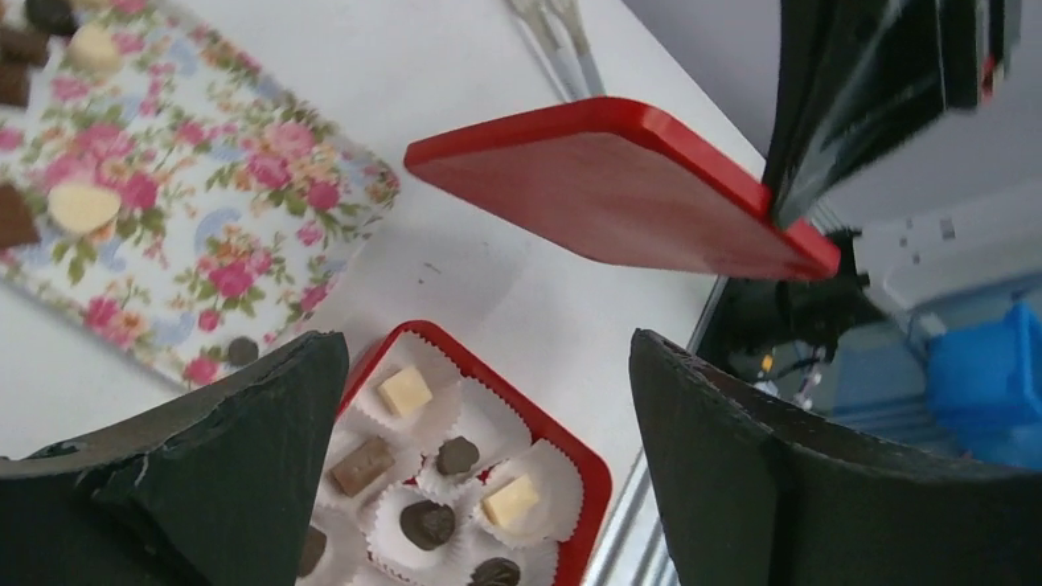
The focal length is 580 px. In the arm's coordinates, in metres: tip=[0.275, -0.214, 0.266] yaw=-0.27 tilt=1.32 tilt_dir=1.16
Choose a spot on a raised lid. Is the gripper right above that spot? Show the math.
Raised lid: pixel (610, 189)
Spot straight below the gripper: (287, 444)
Offset right in the picture ~ 0.088 m
Offset up in the picture ~ 0.097 m
Picture right, in the arm's axes = (cos(yaw), sin(yaw)) = (cos(-0.27), sin(-0.27)) = (0.964, -0.267)
Picture up, in the arm's axes = (-sin(yaw), cos(yaw)) = (0.267, 0.964)
Move = offset right * picture right + offset up * picture up = 0.088 * (0.964, -0.267) + 0.097 * (0.267, 0.964) = (0.111, 0.070) m
Goal = tip + move = (0.275, -0.214) + (0.111, 0.070) = (0.386, -0.144) m
Length of the move = sqrt(0.111**2 + 0.070**2) = 0.131 m
Lined up (within 0.02 m)? 0.131 >= 0.02, so no
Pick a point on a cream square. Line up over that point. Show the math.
Cream square: pixel (405, 389)
Spot straight below the gripper: (287, 444)
Offset right in the picture ~ 0.067 m
Offset up in the picture ~ 0.038 m
Picture right, in the arm's axes = (cos(yaw), sin(yaw)) = (cos(-0.27), sin(-0.27)) = (0.964, -0.267)
Picture up, in the arm's axes = (-sin(yaw), cos(yaw)) = (0.267, 0.964)
Move = offset right * picture right + offset up * picture up = 0.067 * (0.964, -0.267) + 0.038 * (0.267, 0.964) = (0.075, 0.019) m
Goal = tip + move = (0.275, -0.214) + (0.075, 0.019) = (0.350, -0.195) m
Length of the move = sqrt(0.075**2 + 0.019**2) = 0.077 m
Already lined up (within 0.02 m)? 0.077 >= 0.02, so no
